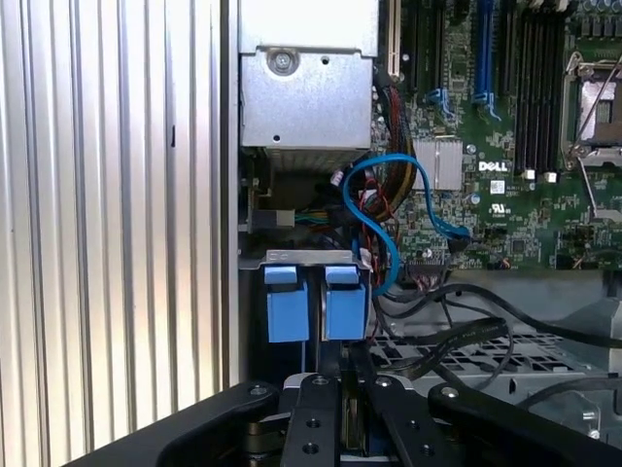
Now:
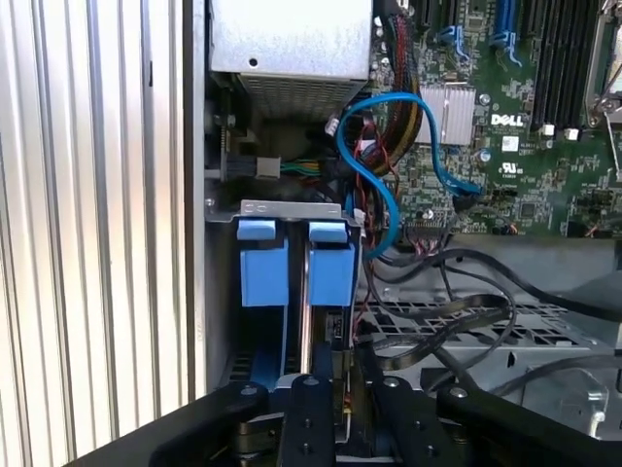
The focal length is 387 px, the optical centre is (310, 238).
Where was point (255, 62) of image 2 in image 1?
[278, 138]
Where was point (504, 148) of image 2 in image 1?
[492, 191]
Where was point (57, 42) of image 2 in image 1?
[92, 113]
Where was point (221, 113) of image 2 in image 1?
[247, 177]
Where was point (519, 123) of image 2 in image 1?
[504, 168]
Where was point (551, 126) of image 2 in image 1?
[532, 171]
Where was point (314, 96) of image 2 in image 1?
[324, 159]
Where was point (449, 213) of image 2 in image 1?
[446, 251]
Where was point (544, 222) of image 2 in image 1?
[534, 256]
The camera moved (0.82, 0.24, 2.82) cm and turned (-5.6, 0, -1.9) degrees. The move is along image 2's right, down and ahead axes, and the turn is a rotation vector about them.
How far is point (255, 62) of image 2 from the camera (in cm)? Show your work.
Same point in image 1: (278, 138)
Lens distortion: small
Without the rotation = (278, 138) rotated by (5.6, 0, 1.9) degrees = (281, 95)
Disparity in y = 95 - 62 = 33 px
Pixels from centre = 95 - 238 = -143 px
Depth = (focal length * move down - pixels from centre * move ahead) / disparity = (387 * 0.24 - (-143) * 2.82) / 33 = (92.88 - (-403.26)) / 33 = 496.14 / 33 = 15.0 cm
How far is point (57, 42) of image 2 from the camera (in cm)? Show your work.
Same point in image 1: (92, 113)
Lens distortion: small
Without the rotation = (92, 113) rotated by (5.6, 0, 1.9) degrees = (89, 62)
Disparity in x = 89 - 57 = 32 px
Pixels from centre = 89 - 310 = -221 px
Depth = (focal length * move right - pixels from centre * move ahead) / disparity = (387 * 0.82 - (-221) * 2.82) / 32 = (317.34 - (-623.22)) / 32 = 940.56 / 32 = 29.4 cm
